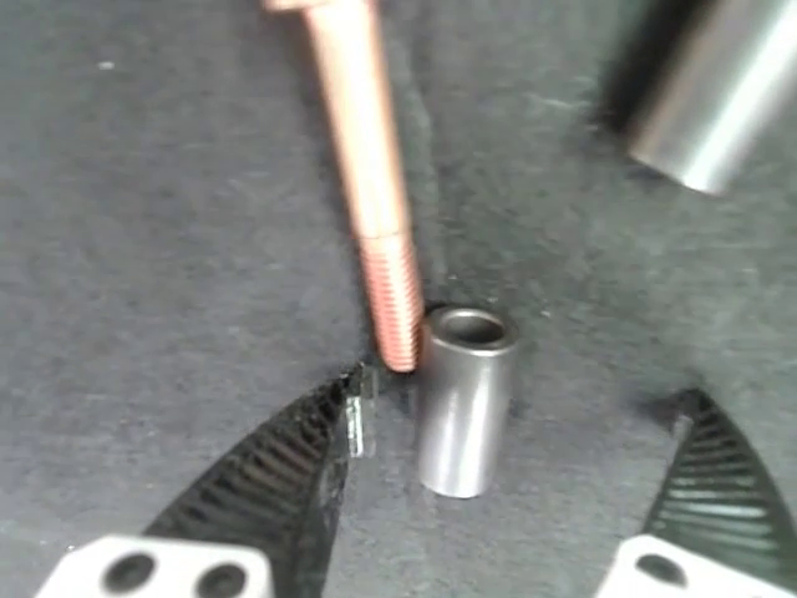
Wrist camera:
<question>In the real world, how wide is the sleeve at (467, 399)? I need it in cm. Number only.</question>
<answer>1.9</answer>
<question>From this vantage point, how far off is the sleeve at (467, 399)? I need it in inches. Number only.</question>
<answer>4.5</answer>
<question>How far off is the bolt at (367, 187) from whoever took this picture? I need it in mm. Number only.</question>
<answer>101</answer>
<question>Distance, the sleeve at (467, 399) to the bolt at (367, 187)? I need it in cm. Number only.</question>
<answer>4.7</answer>
